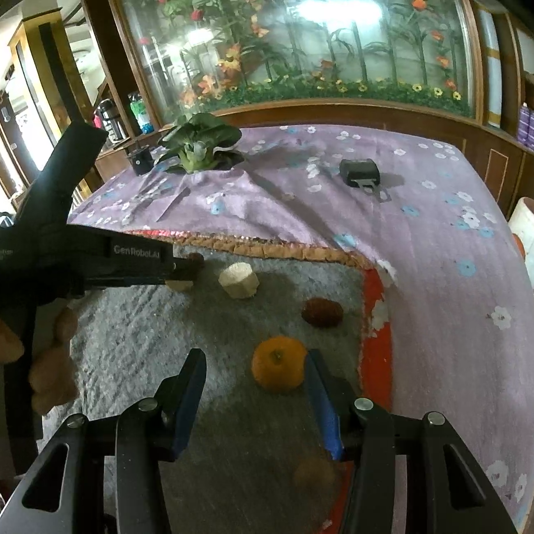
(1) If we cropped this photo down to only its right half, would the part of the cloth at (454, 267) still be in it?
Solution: yes
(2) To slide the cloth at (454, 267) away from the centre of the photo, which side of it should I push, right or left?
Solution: left
